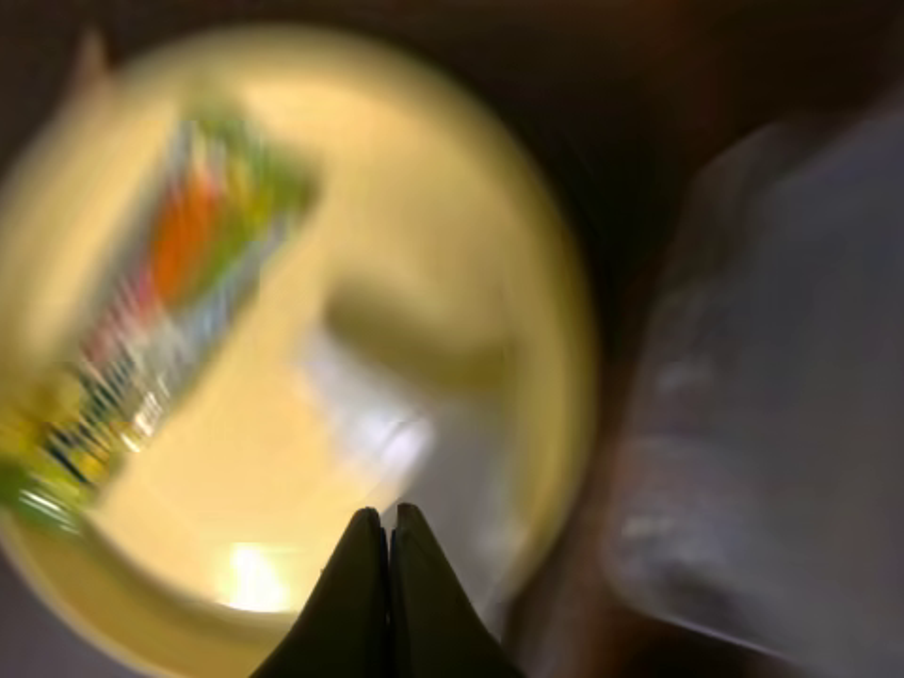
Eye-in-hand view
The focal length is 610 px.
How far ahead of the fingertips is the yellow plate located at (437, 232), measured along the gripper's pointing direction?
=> 4.1 inches
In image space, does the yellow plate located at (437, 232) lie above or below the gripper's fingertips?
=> above
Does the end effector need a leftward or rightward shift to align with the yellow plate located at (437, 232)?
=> right
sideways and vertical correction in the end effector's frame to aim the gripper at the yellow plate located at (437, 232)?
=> right: 0.7 inches, then up: 0.9 inches
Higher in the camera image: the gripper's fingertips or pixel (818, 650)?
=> the gripper's fingertips
